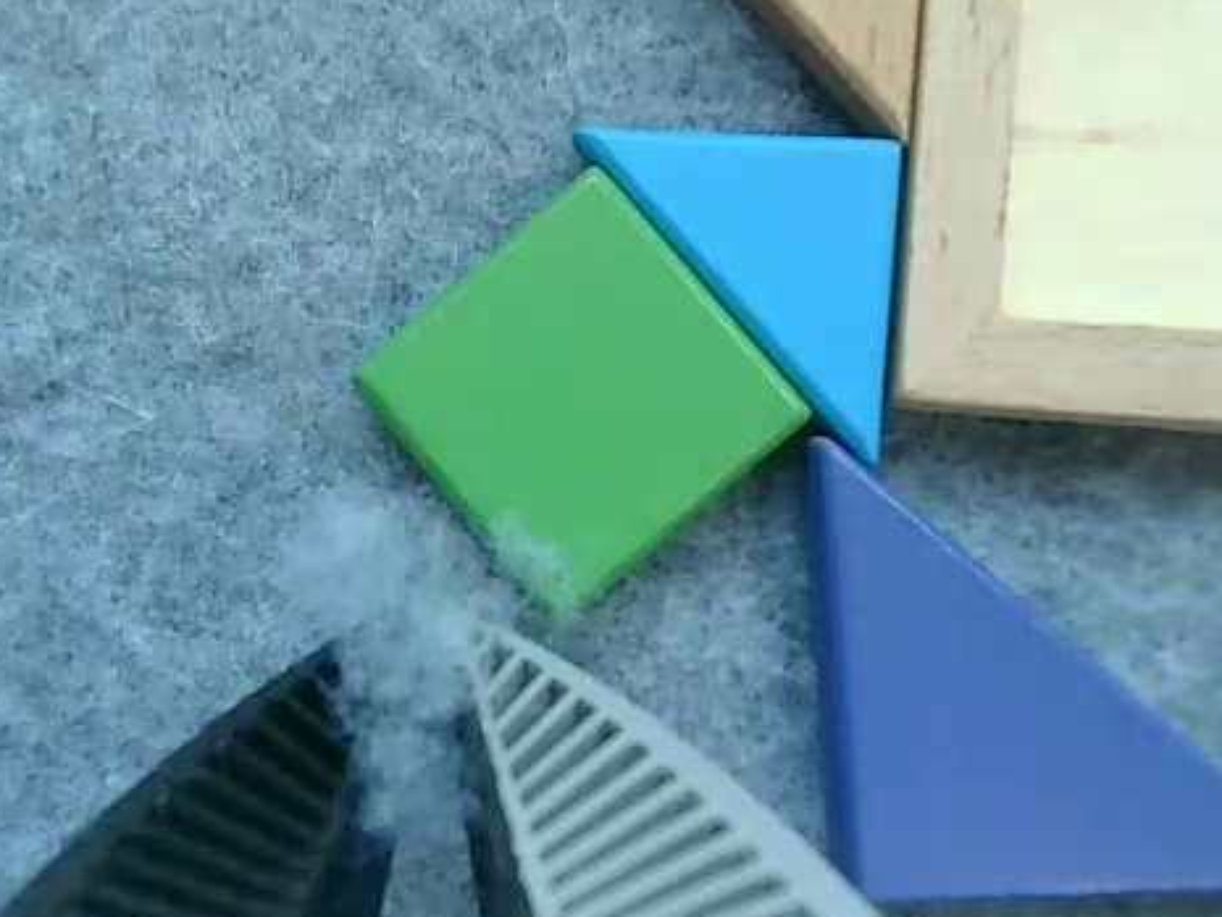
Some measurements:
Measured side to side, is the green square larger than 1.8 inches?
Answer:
no
